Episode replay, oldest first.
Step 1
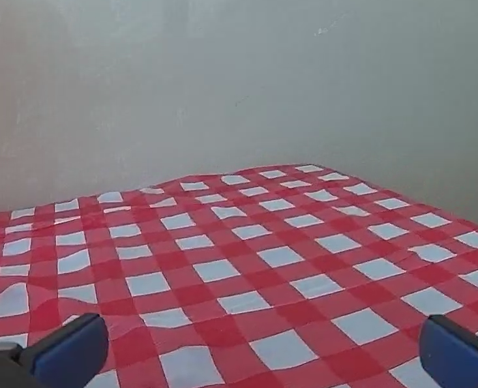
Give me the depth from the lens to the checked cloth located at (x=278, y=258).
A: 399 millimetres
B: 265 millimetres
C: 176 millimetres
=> A
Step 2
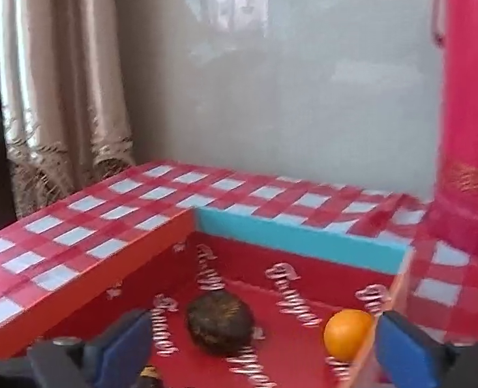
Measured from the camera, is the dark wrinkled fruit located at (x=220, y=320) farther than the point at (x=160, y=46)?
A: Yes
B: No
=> B
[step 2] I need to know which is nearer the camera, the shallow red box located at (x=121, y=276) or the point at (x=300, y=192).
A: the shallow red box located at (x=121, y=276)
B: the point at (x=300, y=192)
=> A
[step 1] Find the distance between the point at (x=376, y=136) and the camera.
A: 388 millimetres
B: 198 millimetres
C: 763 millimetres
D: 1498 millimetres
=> C
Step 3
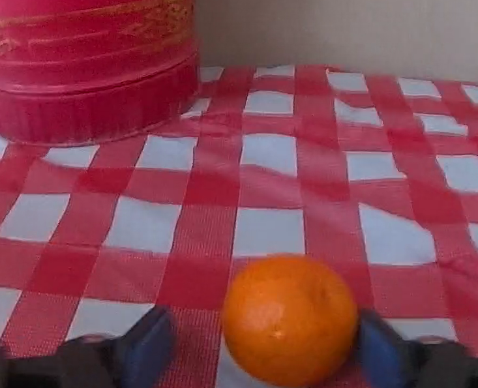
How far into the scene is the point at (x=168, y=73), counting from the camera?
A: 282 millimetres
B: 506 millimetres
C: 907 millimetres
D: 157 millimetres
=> A
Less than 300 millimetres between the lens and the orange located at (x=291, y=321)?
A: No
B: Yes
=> B
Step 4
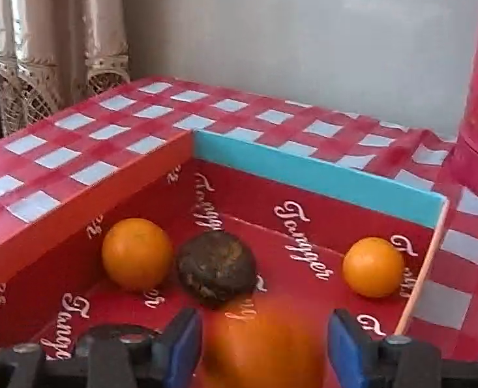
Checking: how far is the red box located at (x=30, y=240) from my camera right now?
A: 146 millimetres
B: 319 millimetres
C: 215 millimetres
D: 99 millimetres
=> C
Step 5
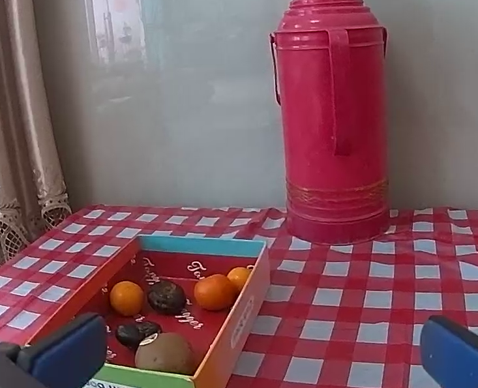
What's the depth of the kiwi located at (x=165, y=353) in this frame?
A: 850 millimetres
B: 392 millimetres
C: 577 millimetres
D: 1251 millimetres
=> B
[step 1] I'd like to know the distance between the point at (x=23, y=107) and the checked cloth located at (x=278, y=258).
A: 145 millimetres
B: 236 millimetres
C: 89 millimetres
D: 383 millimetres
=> D
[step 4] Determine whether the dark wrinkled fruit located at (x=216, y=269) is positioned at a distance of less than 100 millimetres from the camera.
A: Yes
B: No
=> B
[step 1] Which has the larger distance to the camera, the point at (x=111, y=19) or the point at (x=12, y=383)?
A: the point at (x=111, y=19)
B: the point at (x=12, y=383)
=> A
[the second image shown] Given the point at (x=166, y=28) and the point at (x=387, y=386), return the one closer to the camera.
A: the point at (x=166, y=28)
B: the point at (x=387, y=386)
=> B
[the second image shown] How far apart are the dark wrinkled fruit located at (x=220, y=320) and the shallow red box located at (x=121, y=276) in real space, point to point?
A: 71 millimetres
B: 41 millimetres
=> A
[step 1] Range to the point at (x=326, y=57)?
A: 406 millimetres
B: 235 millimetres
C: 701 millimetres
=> C
